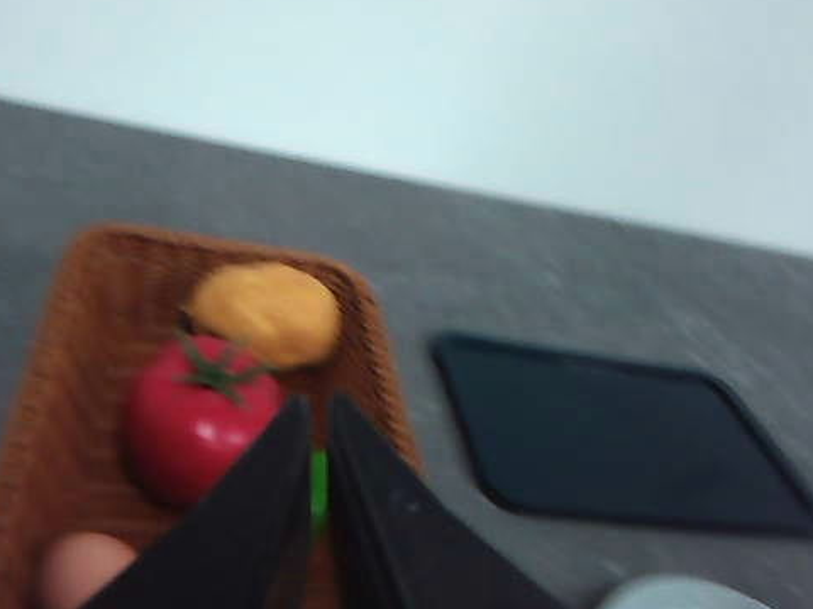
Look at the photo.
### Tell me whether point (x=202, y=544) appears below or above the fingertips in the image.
below

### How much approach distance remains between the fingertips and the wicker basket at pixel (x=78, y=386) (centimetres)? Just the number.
25.1

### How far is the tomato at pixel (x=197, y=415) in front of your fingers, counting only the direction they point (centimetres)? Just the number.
20.3

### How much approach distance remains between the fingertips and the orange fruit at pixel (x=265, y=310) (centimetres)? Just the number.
30.6

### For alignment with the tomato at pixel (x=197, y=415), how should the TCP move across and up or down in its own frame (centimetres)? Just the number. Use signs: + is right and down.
(-5.8, 13.6)

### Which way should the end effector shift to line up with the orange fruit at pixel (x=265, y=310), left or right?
left

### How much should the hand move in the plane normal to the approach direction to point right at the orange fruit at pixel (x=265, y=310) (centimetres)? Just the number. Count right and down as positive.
(-3.3, 13.2)

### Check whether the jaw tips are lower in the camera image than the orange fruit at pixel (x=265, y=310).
yes

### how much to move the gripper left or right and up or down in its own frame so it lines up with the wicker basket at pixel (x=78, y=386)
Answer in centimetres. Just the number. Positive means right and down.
(-12.9, 15.0)

